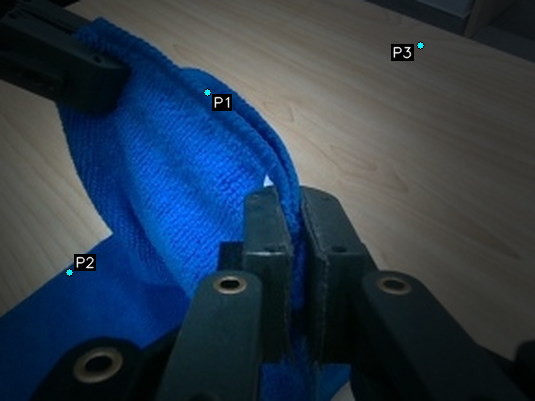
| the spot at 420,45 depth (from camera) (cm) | 36.4 |
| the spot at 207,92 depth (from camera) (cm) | 11.2 |
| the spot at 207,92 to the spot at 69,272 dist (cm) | 16.8 |
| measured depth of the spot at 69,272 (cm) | 22.9 |
